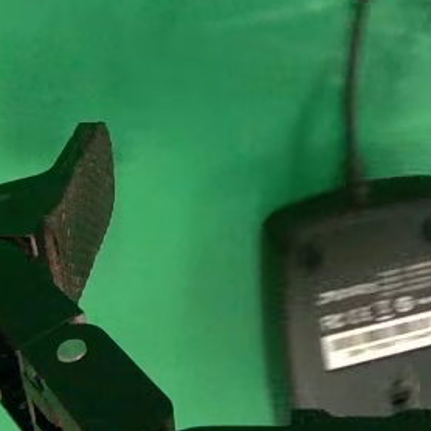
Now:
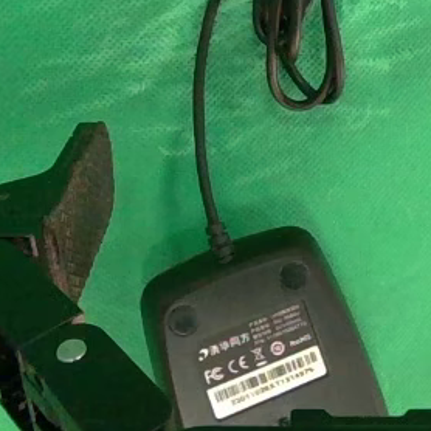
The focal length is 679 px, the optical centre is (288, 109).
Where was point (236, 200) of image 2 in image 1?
[384, 138]
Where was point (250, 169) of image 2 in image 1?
[408, 109]
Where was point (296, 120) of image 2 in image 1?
out of view
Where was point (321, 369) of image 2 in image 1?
out of view
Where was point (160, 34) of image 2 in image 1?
out of view
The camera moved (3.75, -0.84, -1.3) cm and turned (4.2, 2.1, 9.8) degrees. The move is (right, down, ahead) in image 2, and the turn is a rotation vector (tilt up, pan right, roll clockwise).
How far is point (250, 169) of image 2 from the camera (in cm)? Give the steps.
In image 1: (408, 109)
Lens distortion: small
With the camera's turn undone = (408, 109) rotated by (-4.2, -2.1, -9.8) degrees = (385, 140)
Parallax in x = 385 - 250 = 135 px
Pixels from centre = 385 - 288 = 97 px
Depth = (focal length * move right - pixels from centre * move ahead) / parallax = (679 * 3.75 - 97 * (-1.3)) / 135 = (2546.25 - (-126.1)) / 135 = 2672.35 / 135 = 19.8 cm
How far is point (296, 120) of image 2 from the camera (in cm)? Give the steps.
In image 1: out of view, so can't triangulate
Estimated depth: about 19.0 cm
